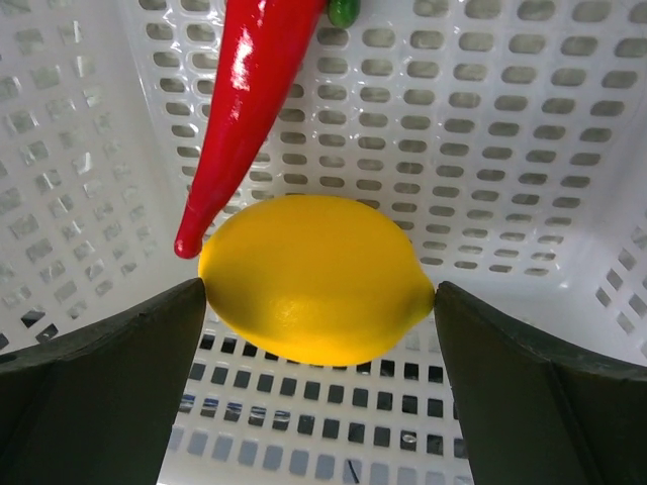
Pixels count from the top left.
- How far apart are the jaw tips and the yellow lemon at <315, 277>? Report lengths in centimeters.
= 1.9
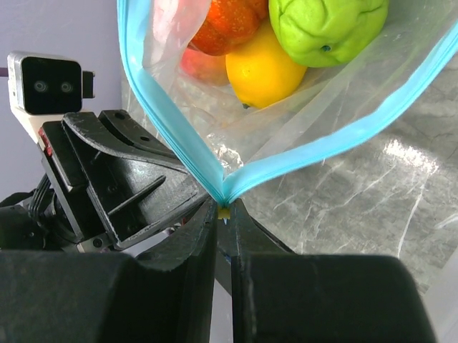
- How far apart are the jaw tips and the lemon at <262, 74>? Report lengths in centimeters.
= 11.4
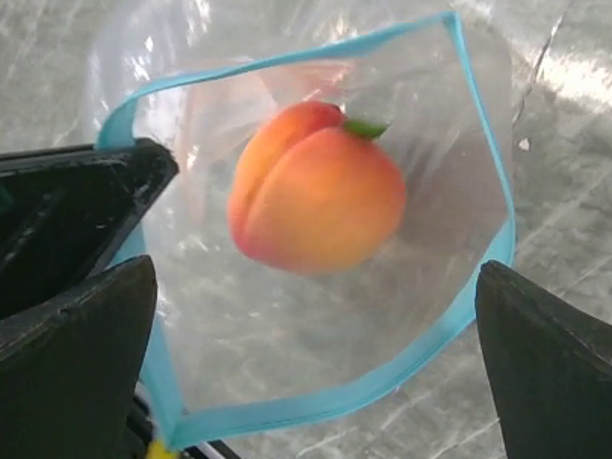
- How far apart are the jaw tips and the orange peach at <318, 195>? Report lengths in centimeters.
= 8.9
